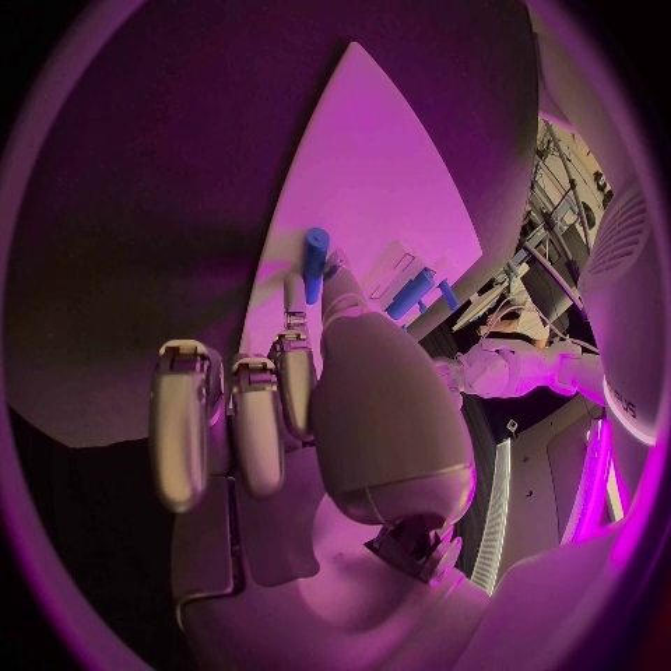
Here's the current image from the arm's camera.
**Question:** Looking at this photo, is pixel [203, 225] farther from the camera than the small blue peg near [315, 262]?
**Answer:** nope

